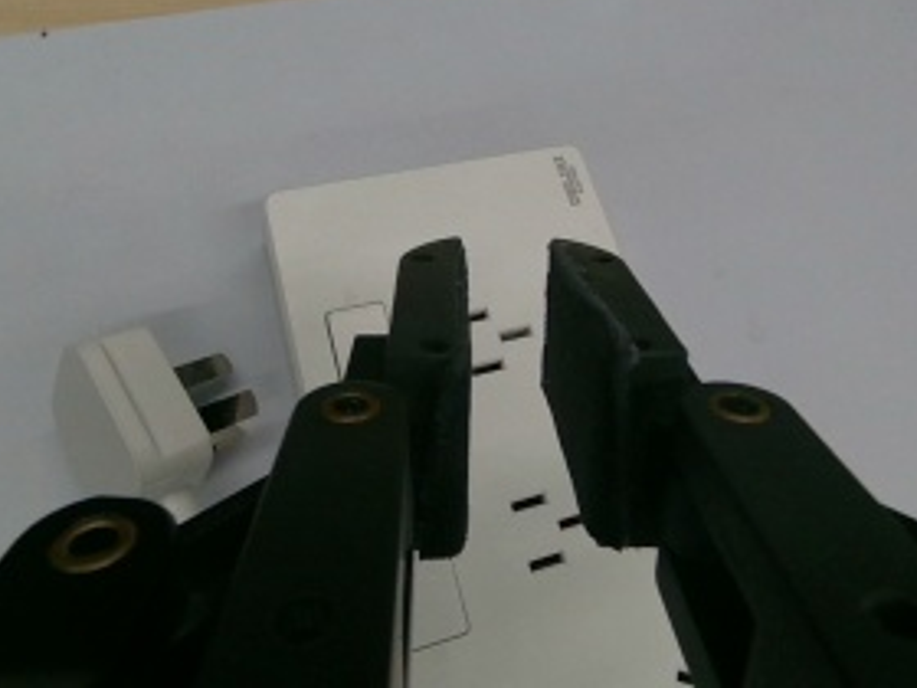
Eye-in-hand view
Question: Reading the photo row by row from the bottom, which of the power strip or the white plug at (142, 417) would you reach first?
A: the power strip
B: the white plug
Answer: A

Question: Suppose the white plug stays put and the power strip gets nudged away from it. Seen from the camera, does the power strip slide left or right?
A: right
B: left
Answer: A

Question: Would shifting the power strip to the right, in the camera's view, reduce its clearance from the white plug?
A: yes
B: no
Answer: B

